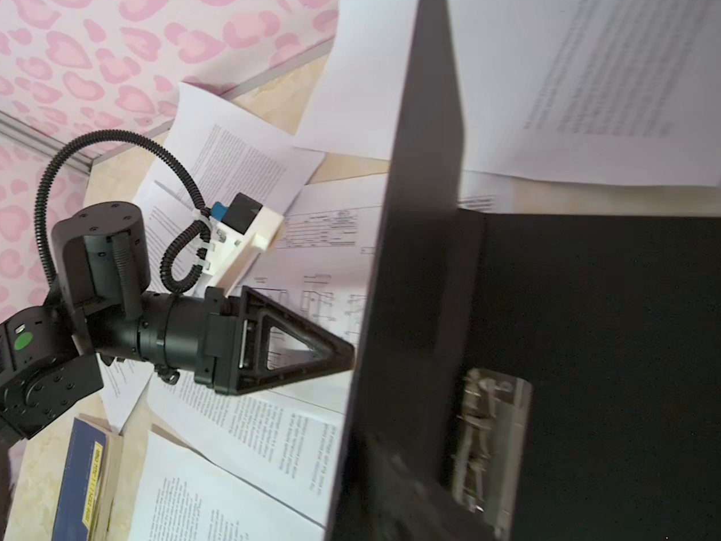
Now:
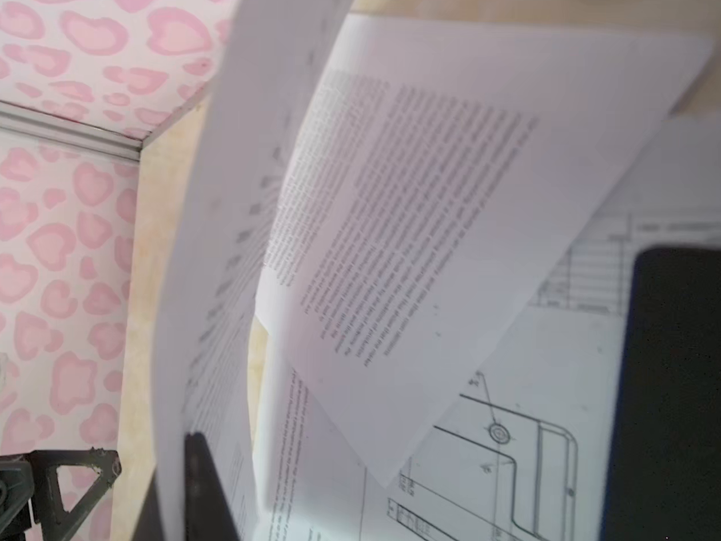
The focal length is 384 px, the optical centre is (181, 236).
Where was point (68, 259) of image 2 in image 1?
[22, 235]
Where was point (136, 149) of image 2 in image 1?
[87, 165]
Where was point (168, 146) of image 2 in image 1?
[113, 167]
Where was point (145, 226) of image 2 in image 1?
hidden
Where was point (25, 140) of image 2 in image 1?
[4, 140]
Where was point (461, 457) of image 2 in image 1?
hidden
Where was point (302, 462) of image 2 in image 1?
hidden
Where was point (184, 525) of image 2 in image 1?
on the gripper
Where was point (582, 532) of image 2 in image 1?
hidden
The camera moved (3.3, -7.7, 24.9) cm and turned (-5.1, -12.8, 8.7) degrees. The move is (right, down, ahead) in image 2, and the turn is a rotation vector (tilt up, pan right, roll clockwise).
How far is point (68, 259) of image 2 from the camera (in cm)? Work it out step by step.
In image 1: (22, 235)
Lens distortion: small
With the camera's turn undone = (22, 235) rotated by (5.1, 12.8, -8.7) degrees = (114, 218)
Shift in x = 114 − 68 = 46 px
Pixels from centre = 114 − 181 = -67 px
Depth = (focal length × move right − pixels from centre × move ahead) ÷ shift = (384 × 3.3 − (-67) × 24.9) ÷ 46 = (1267.2 − (-1668.3)) ÷ 46 = 2935.5 ÷ 46 = 63.8 cm
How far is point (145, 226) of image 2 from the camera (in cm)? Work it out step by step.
In image 1: hidden, so can't triangulate
Estimated depth ≈ 56.3 cm
